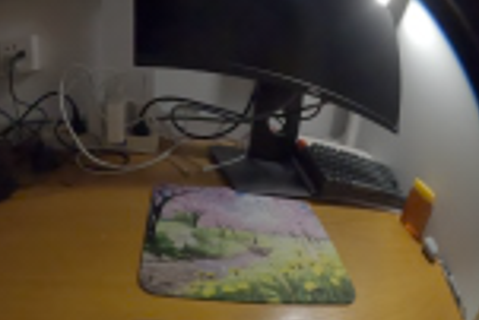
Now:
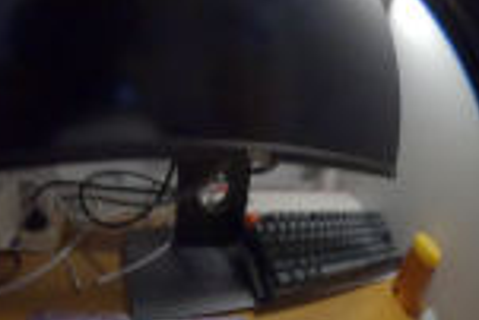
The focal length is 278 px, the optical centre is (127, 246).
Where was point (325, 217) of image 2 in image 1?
[350, 155]
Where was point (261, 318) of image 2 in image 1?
[315, 205]
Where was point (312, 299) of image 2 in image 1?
[345, 205]
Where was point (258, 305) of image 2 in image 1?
[312, 197]
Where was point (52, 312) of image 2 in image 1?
[172, 183]
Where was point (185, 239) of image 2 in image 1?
[255, 153]
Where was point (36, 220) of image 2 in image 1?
[142, 129]
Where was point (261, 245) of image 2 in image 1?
[311, 159]
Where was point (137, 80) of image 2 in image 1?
[256, 37]
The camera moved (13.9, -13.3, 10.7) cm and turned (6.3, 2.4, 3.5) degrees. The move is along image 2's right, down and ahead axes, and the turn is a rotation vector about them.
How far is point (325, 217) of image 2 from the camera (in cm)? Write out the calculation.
Same point in image 1: (350, 155)
Lens distortion: too large to triangulate
Depth by eye ≈ 36.3 cm
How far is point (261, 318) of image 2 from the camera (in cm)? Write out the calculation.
Same point in image 1: (315, 205)
Lens distortion: too large to triangulate
Depth by eye ≈ 30.4 cm
